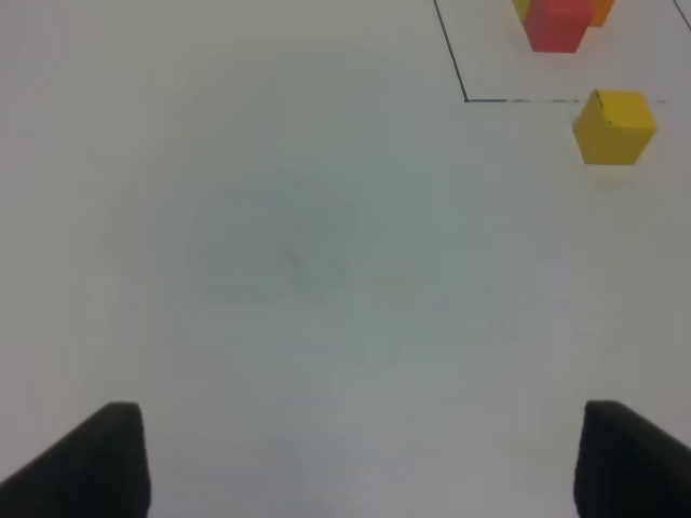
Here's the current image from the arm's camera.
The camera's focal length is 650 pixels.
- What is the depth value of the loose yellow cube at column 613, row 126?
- Its depth is about 46.8 centimeters.
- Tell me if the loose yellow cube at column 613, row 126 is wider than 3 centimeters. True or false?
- true
